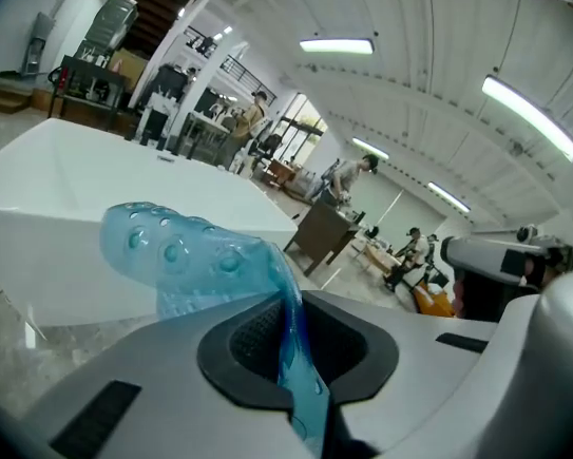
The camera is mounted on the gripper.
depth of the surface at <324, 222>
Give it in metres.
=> I'd estimate 1.64 m.
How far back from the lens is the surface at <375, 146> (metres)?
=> That's 3.44 m.
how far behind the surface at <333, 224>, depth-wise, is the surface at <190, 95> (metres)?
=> About 0.24 m.
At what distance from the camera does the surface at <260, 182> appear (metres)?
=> Approximately 4.18 m.
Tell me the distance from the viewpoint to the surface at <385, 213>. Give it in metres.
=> It's 4.69 m away.
